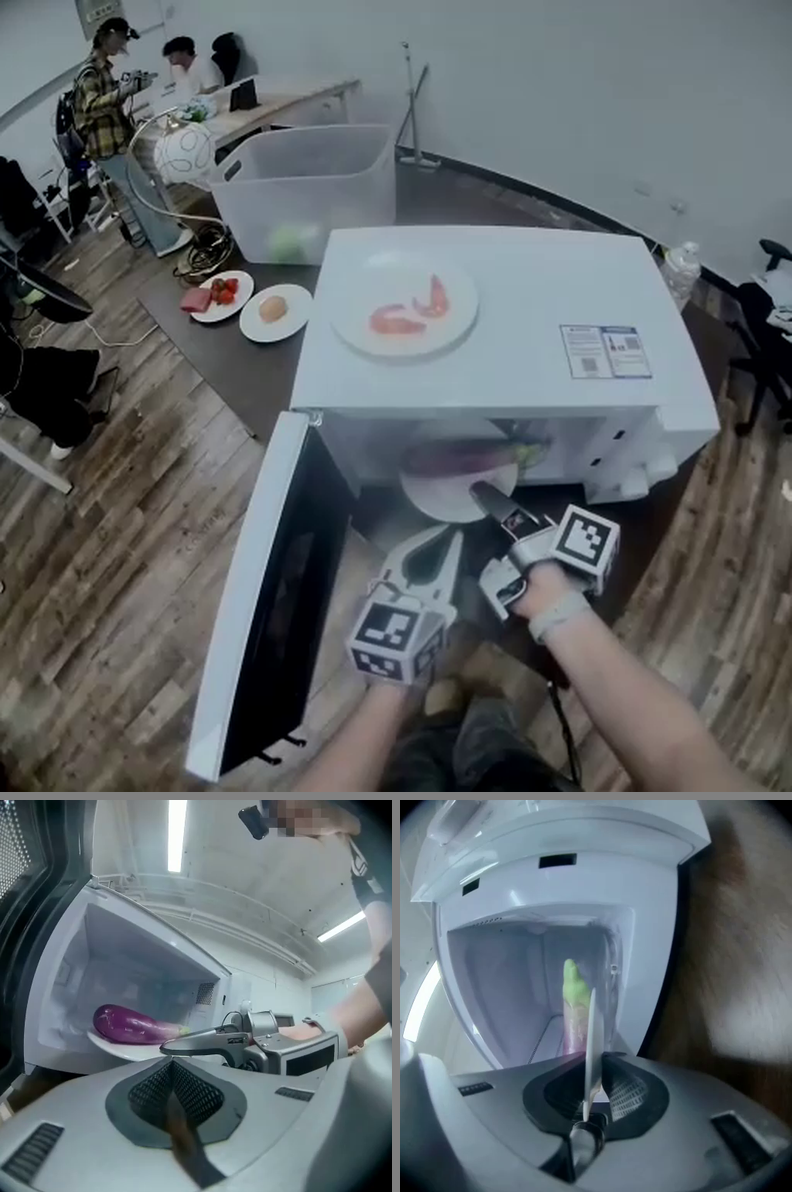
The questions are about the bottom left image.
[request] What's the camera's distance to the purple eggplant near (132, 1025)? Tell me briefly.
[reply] Around 0.137 m.
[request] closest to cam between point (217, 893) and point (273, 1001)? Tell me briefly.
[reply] Point (217, 893) is closer to the camera.
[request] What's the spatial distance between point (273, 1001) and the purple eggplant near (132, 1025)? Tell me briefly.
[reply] It's about 3.168 m.
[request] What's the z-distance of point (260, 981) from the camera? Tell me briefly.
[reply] Roughly 2.625 m.
